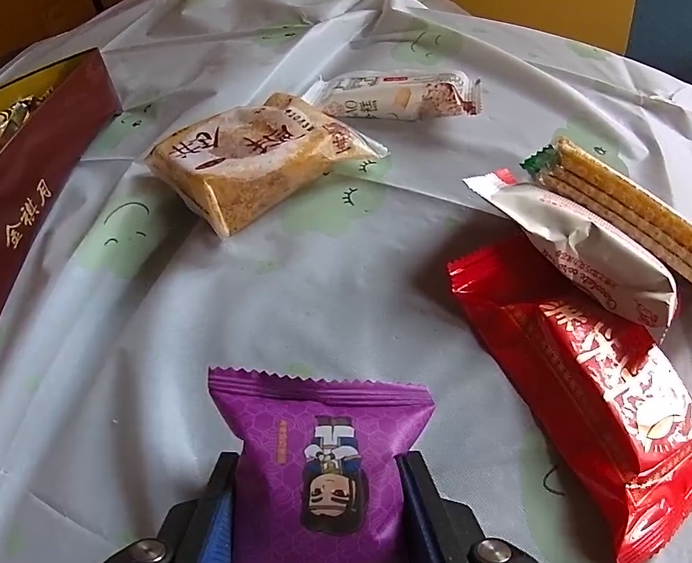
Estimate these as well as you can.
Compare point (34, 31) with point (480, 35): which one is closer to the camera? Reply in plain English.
Point (480, 35), by the look of it.

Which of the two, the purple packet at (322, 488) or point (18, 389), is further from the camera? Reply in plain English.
Point (18, 389) is farther.

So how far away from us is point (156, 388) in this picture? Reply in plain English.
Estimated at 13.6 cm.

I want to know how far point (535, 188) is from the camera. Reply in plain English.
The camera is 14.9 cm from point (535, 188).

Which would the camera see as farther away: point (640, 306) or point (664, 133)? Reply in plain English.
It's point (664, 133).

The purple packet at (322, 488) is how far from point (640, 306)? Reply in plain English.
Just about 11.1 cm.

